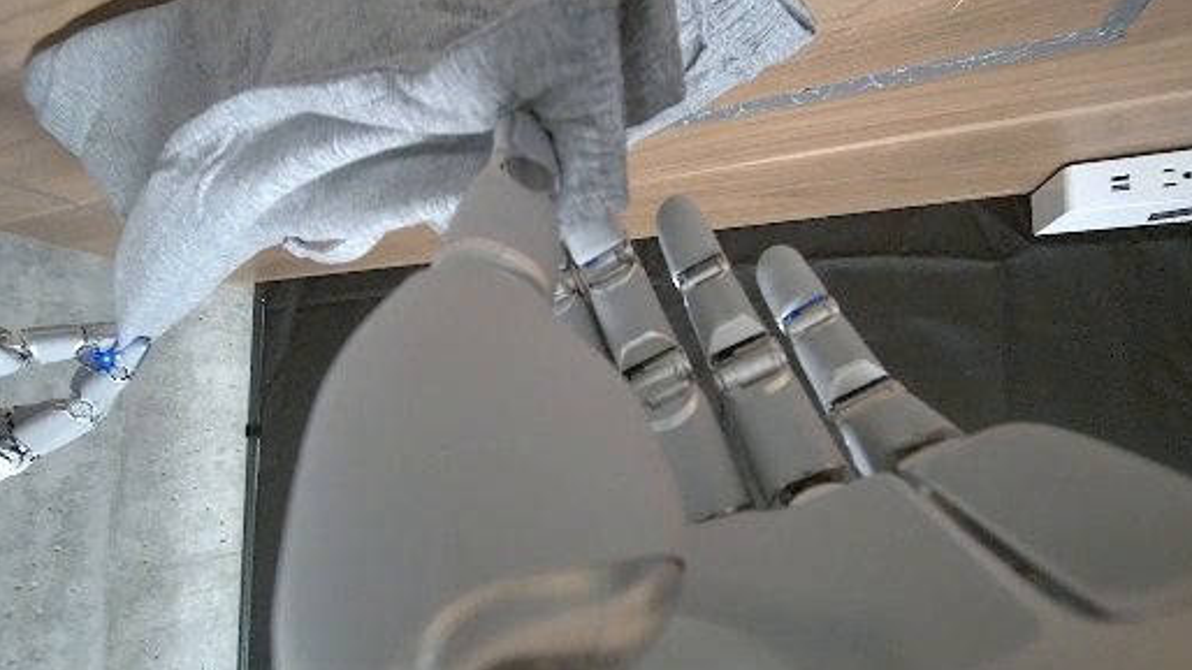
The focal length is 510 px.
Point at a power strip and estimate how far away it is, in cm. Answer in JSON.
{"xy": [1156, 184], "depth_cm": 47.8}
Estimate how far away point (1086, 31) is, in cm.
34.0
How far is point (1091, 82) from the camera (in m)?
0.39
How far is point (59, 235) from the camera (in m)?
0.80
